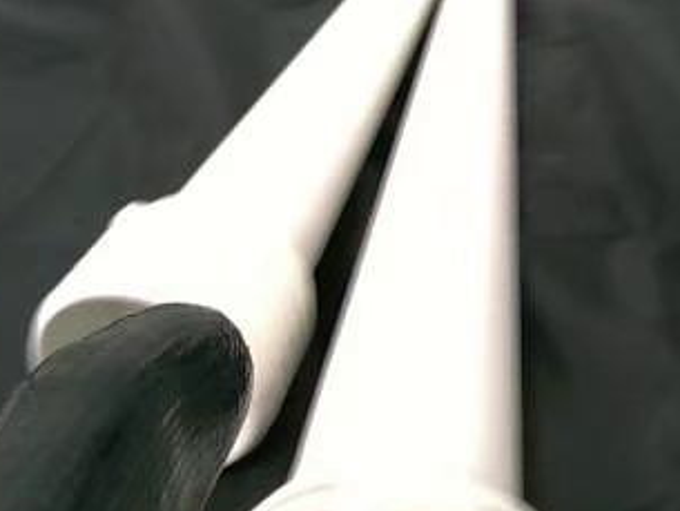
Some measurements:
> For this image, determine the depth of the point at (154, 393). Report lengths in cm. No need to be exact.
The point at (154, 393) sits about 8 centimeters away.
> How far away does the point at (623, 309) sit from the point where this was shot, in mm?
230 millimeters, roughly.
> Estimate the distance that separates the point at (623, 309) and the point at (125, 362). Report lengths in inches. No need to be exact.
I'd say 7 inches.
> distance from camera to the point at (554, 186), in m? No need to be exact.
Looks like 0.28 meters.
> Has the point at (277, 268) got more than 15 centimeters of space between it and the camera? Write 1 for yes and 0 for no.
1
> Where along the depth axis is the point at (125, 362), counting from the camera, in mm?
Maybe 79 millimeters.
